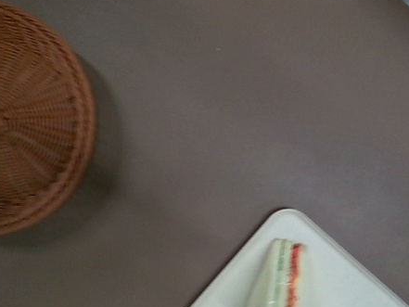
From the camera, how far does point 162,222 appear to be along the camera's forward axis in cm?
52.1

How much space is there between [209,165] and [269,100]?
0.127 metres

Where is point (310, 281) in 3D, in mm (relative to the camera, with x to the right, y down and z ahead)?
(156, 189, 505)

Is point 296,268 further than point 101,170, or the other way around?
point 101,170

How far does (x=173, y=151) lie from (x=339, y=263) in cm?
29.4

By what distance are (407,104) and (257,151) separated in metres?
0.233

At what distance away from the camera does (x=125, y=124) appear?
0.527m

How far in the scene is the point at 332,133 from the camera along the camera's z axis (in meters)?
0.512

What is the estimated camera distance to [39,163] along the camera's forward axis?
51.2cm

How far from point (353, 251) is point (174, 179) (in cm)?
28.5

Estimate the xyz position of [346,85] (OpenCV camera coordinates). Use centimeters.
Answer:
(20.7, -9.9, 51.4)

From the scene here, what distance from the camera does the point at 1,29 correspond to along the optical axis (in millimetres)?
511

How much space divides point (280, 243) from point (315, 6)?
0.345 m

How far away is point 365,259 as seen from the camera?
0.503 metres

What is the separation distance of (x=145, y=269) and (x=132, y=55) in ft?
1.003

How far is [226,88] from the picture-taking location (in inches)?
20.59

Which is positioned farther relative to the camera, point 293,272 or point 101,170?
point 101,170

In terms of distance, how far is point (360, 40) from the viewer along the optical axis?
515mm

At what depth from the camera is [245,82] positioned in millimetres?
522

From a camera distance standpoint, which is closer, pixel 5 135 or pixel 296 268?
pixel 296 268

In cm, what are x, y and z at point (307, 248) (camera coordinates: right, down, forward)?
(15.1, 14.0, 50.7)
